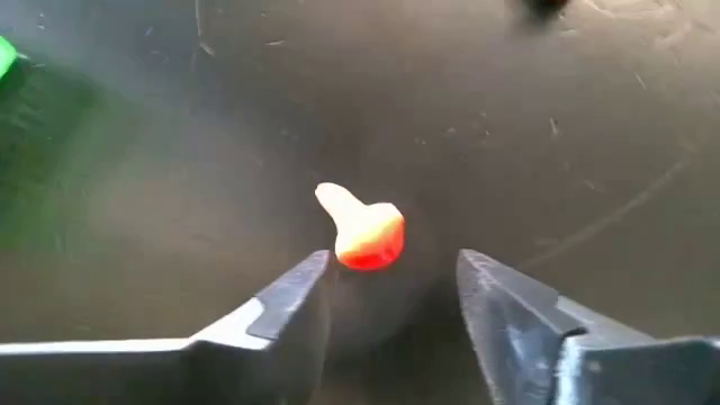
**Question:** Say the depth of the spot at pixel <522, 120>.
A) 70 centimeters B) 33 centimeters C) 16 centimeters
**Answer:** C)

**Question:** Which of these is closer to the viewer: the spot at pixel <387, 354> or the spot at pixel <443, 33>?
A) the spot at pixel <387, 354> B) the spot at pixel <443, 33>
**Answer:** A)

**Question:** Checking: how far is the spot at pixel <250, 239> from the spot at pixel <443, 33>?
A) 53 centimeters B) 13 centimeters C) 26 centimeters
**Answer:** B)

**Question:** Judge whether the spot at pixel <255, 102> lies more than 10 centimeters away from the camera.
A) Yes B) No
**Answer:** A)

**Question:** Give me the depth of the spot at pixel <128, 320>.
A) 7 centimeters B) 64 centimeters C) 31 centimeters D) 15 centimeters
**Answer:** D)

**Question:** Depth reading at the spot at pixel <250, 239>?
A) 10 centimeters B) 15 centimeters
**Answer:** B)

